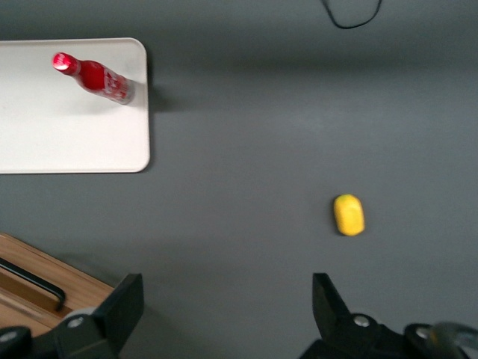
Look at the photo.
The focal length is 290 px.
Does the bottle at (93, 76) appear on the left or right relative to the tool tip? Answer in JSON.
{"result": "left"}

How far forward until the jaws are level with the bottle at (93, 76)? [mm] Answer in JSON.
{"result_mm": 315}

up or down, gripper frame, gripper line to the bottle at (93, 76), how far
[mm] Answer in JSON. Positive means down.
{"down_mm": -175}

